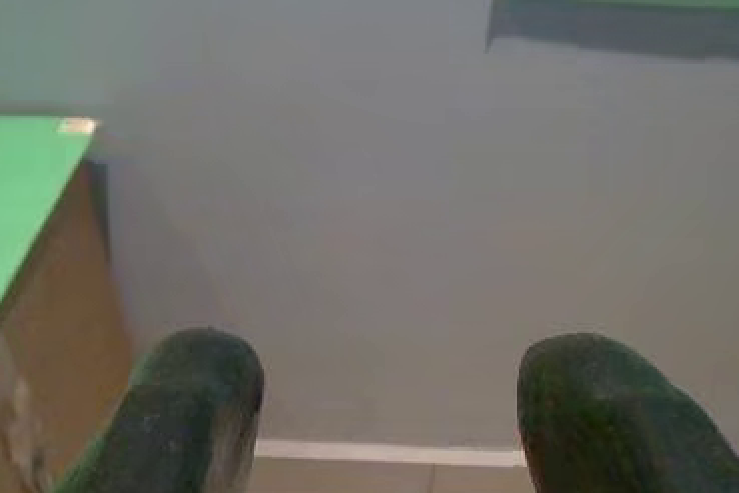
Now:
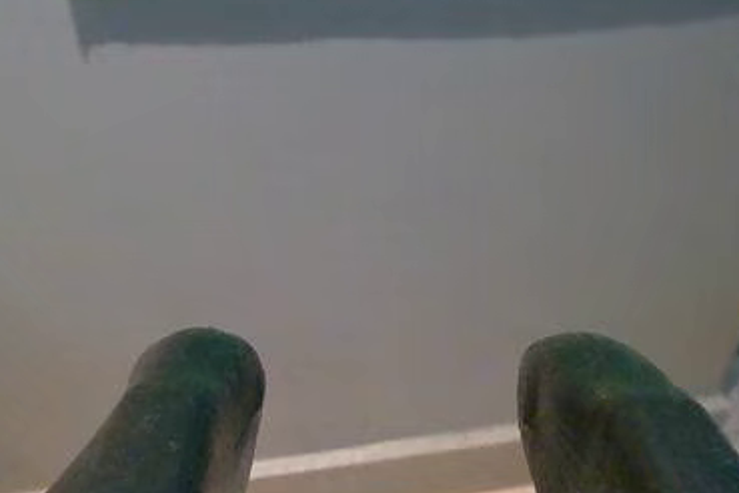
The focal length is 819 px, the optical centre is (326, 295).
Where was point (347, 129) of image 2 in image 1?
[700, 149]
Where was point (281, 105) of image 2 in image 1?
[647, 118]
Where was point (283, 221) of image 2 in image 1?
[607, 228]
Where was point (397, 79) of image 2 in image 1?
out of view
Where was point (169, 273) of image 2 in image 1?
[484, 261]
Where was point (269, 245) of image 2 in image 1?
[586, 249]
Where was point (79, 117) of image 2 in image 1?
[460, 104]
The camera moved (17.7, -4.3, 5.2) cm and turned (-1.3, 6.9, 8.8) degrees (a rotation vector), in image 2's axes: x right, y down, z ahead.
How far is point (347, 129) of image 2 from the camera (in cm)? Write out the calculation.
Same point in image 1: (700, 149)
Lens distortion: small
Corrected for the turn = (700, 149) rotated by (1.3, -6.9, -8.8) degrees = (562, 91)
Parallax in x = 562 - 347 = 215 px
Pixels from centre = 562 - 326 = 236 px
Depth = (focal length * move right - pixels from centre * move ahead) / parallax = (819 * 17.7 - 236 * 5.2) / 215 = (14496.3 - 1227.2) / 215 = 13269.1 / 215 = 61.7 cm
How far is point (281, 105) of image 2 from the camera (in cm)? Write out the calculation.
Same point in image 1: (647, 118)
Lens distortion: small
Corrected for the turn = (647, 118) rotated by (1.3, -6.9, -8.8) degrees = (509, 67)
Parallax in x = 509 - 281 = 228 px
Pixels from centre = 509 - 326 = 183 px
Depth = (focal length * move right - pixels from centre * move ahead) / parallax = (819 * 17.7 - 183 * 5.2) / 228 = (14496.3 - 951.6) / 228 = 13544.7 / 228 = 59.4 cm
